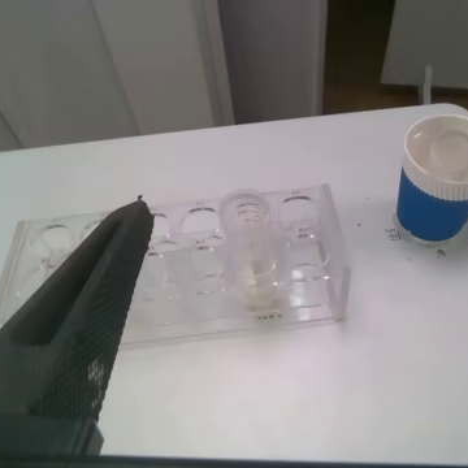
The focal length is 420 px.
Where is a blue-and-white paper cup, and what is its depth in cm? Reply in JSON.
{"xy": [456, 151], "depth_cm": 30.0}
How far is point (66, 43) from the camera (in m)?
1.14
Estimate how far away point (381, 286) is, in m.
0.35
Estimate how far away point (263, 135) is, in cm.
46.5
